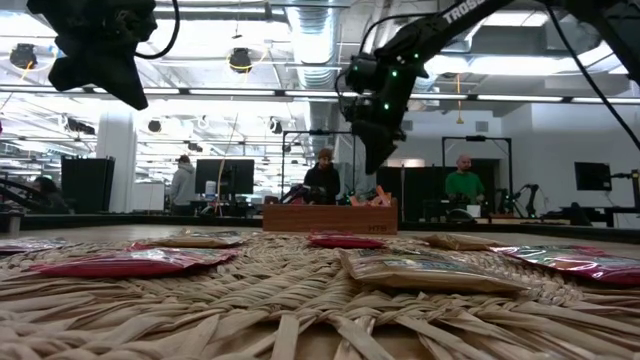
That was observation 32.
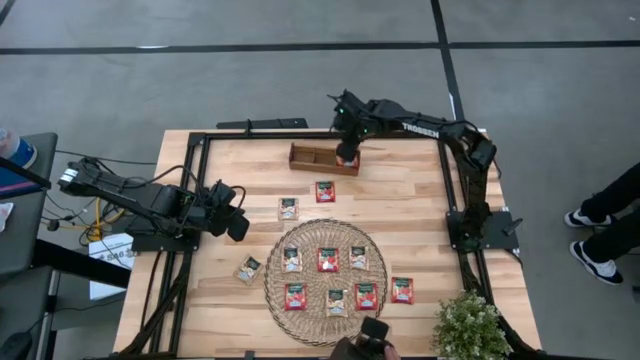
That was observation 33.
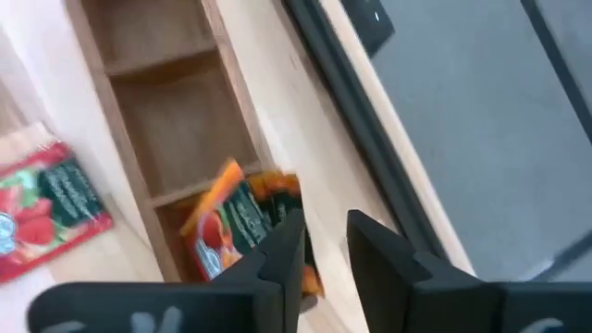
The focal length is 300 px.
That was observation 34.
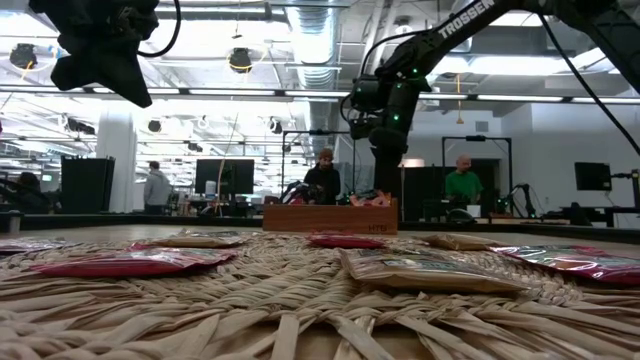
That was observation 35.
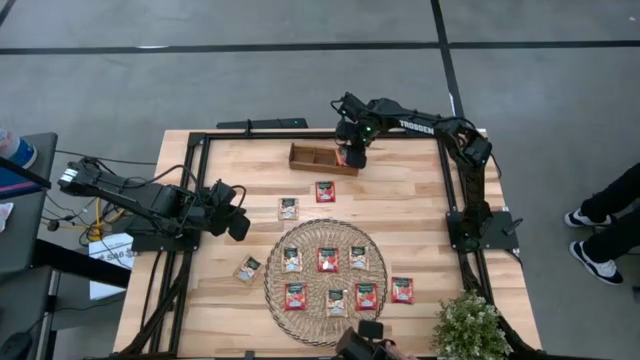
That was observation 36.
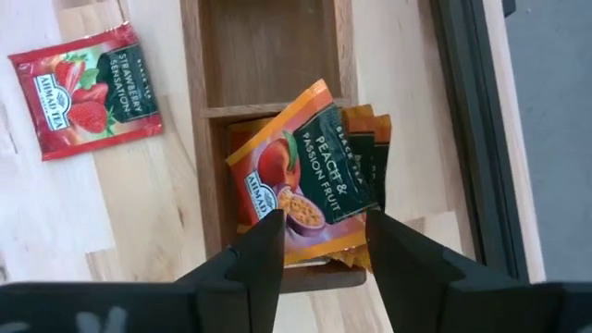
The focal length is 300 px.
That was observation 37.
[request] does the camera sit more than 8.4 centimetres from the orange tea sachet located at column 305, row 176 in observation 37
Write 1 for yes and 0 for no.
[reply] 1
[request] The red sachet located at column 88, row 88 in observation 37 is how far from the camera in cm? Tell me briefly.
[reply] Maybe 17.5 centimetres.
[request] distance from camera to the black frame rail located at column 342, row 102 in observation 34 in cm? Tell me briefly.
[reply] The depth is 22.7 centimetres.
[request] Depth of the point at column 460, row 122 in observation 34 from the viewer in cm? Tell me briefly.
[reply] It's 121.5 centimetres away.
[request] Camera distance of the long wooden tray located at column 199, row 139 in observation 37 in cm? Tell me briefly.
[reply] 14.0 centimetres, roughly.
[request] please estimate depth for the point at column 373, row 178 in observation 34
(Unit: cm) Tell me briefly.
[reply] It's 23.9 centimetres away.
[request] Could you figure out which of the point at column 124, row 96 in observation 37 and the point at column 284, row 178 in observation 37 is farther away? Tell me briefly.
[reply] I think the point at column 124, row 96 in observation 37.
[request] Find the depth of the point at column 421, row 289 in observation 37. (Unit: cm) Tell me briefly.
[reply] That's 6.8 centimetres.
